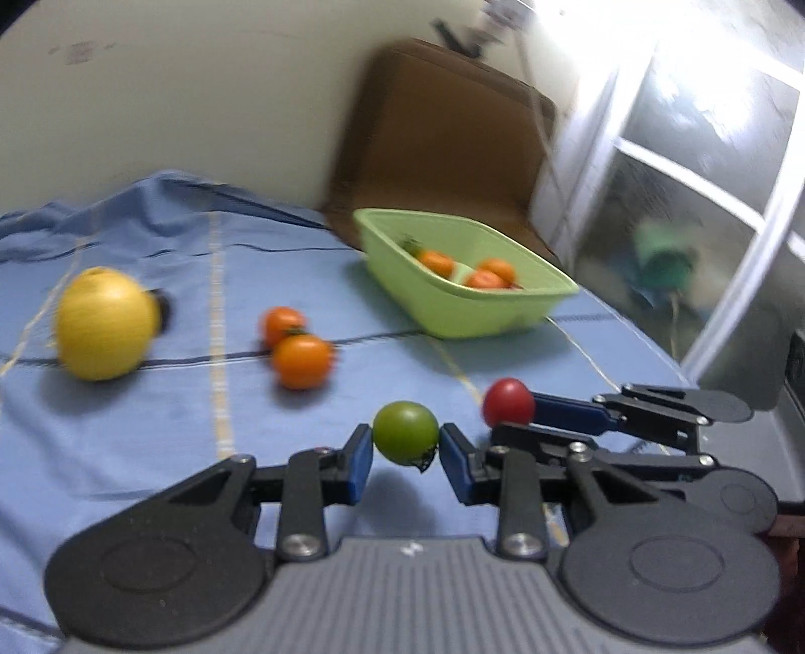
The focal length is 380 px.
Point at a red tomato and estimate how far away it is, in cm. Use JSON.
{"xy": [507, 400], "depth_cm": 18.6}
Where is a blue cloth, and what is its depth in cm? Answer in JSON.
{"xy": [144, 418], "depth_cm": 15.7}
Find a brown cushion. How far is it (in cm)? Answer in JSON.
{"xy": [440, 135], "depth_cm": 45.9}
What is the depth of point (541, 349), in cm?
32.3
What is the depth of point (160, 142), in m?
0.309
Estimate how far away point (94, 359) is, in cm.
14.3
